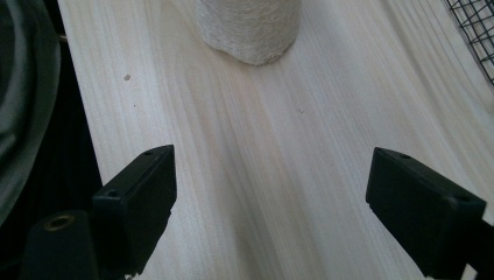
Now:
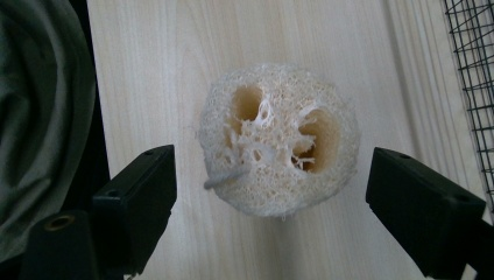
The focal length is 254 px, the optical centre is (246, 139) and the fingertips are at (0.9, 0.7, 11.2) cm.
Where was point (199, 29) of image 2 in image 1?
out of view
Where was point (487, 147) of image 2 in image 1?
out of view
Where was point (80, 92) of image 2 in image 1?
[44, 54]
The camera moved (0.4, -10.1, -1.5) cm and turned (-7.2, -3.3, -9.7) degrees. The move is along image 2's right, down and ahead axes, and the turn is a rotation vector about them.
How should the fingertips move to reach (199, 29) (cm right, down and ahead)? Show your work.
In image 1: out of view, so can't triangulate
Estimated depth ≈ 18.1 cm
Right of the camera = (x − centre x) × depth ÷ focal length = (199 − 246) × 18.1 ÷ 254 = -3.3 cm
Down from the camera = (y − centre y) × depth ÷ focal length = (29 − 139) × 18.1 ÷ 254 = -7.8 cm
Offset = (right, down, depth) − fingertips = (-3.3, -7.8, 18.1) − (0.9, 0.7, 11.2) = (-4.2, -8.5, 6.9) cm
Would closing now pinch that exact spot? no
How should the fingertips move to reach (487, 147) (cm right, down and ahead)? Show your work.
In image 1: out of view, so can't triangulate
Estimated depth ≈ 16.4 cm
Right of the camera = (x − centre x) × depth ÷ focal length = (487 − 246) × 16.4 ÷ 254 = 15.6 cm
Down from the camera = (y − centre y) × depth ÷ focal length = (147 − 139) × 16.4 ÷ 254 = 0.5 cm
Offset = (right, down, depth) − fingertips = (15.6, 0.5, 16.4) − (0.9, 0.7, 11.2) = (14.7, -0.2, 5.2) cm
Would closing now pinch that exact spot? no
